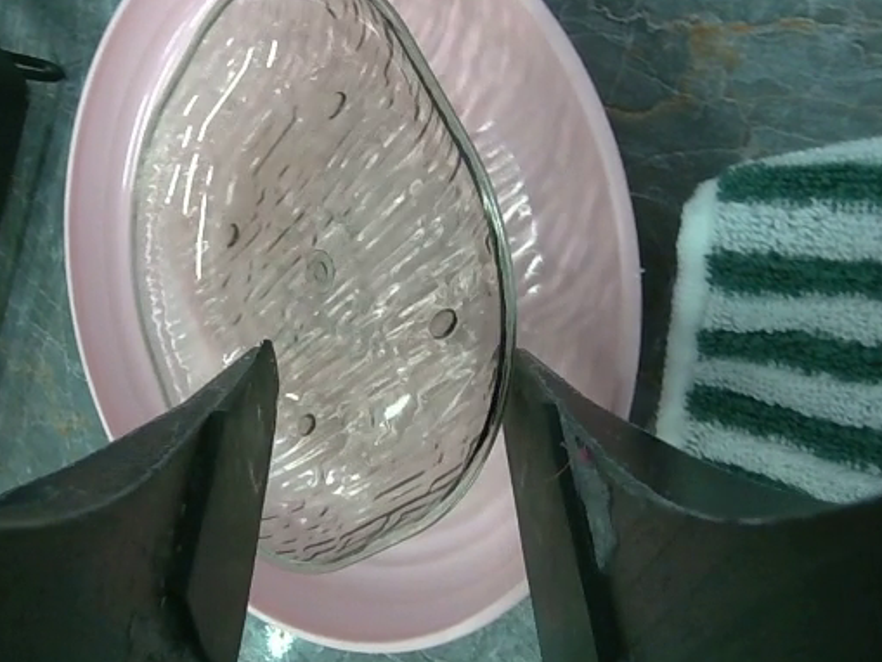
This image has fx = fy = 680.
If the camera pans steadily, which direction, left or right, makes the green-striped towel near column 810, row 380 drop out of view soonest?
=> left
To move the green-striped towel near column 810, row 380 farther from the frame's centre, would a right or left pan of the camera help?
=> left
